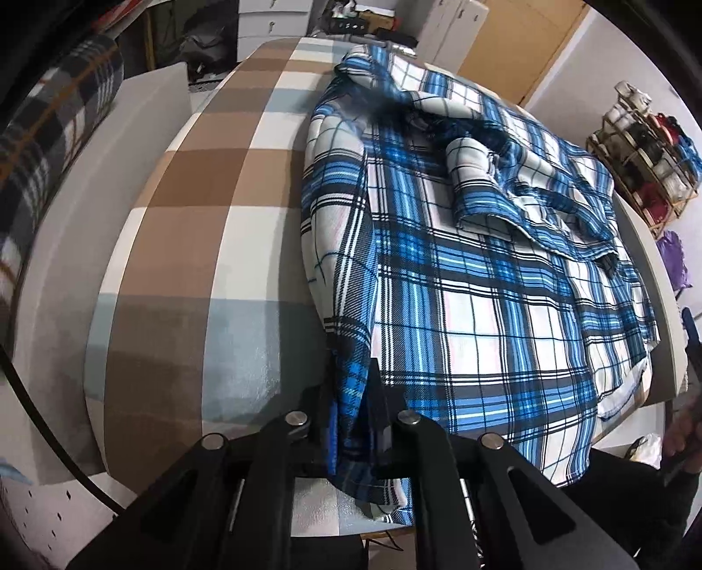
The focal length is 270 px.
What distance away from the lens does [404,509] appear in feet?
0.359

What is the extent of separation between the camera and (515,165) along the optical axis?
8.17 inches

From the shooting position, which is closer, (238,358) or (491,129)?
(238,358)

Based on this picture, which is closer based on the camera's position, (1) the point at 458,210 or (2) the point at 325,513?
(2) the point at 325,513

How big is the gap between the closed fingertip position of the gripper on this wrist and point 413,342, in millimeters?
42

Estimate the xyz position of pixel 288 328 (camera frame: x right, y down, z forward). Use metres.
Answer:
(-0.032, 0.014, 0.139)

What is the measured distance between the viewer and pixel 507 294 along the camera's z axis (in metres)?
0.180

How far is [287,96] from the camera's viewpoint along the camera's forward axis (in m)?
0.225

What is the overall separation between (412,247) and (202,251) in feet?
0.435

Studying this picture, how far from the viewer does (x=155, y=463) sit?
3.67 inches

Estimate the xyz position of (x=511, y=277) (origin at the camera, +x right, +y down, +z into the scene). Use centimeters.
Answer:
(12.8, -1.8, 18.7)

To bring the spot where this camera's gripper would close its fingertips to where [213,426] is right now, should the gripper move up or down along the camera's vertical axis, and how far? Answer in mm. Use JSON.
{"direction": "down", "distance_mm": 27}

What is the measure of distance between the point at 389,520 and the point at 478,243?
0.199 meters

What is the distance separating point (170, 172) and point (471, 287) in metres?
0.240

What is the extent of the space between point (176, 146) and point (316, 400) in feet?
0.754

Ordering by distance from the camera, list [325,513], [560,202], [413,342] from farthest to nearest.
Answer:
[560,202] > [413,342] > [325,513]

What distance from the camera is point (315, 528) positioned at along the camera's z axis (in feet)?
0.329

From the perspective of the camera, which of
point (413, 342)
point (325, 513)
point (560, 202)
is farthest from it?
point (560, 202)

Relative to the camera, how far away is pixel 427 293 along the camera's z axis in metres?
0.163

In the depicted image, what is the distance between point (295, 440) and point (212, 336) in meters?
0.081

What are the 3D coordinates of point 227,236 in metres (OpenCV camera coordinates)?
(-0.074, -0.039, 0.149)

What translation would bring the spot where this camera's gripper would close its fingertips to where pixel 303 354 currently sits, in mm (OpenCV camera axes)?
(-23, -7, 5)

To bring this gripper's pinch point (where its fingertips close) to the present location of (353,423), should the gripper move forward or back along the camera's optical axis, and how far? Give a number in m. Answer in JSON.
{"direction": "back", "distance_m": 0.035}

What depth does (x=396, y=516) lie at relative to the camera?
0.109 metres

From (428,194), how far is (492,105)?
232 mm

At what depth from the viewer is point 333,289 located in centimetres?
11.4
